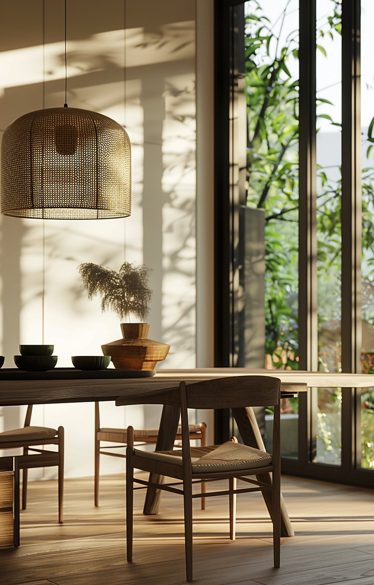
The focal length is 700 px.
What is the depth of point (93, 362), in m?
3.230
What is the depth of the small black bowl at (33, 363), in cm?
313.3
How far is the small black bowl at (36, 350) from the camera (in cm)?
325.0
